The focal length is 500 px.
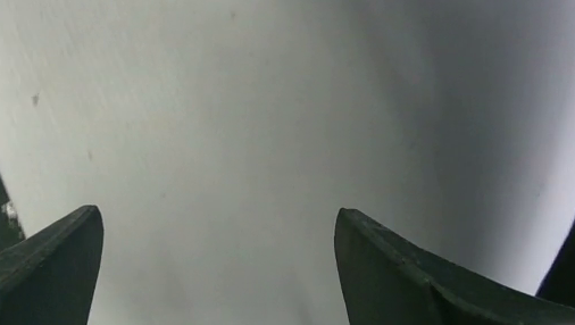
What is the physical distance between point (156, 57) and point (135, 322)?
0.183 m

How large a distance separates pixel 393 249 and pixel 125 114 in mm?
261

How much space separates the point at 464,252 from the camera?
46.5 centimetres

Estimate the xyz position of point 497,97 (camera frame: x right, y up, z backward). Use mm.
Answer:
(195, 62, -488)

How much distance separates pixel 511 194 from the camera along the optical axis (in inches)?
19.42

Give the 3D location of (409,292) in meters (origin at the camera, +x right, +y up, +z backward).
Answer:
(0.022, -0.023, -0.092)

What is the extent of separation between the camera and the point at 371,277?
11.5cm

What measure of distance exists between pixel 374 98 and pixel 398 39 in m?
0.058

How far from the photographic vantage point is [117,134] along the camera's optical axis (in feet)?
1.063

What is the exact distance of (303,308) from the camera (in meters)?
0.387

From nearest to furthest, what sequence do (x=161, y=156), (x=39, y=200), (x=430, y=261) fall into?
(x=430, y=261)
(x=39, y=200)
(x=161, y=156)

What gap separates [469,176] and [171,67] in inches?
11.36

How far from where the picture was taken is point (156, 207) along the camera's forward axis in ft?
1.099

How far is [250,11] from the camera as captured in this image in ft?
1.222

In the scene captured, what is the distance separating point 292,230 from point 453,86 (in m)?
0.204

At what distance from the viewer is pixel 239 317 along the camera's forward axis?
14.23 inches

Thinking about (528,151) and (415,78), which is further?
(528,151)

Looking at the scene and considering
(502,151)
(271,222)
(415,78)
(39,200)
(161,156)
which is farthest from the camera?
(502,151)

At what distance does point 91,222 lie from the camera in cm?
13.0

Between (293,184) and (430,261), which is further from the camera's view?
(293,184)

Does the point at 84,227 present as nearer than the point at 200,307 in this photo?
Yes

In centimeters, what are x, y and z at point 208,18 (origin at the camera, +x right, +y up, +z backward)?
(-5.9, 10.5, -35.7)

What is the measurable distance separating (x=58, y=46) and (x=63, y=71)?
0.055ft
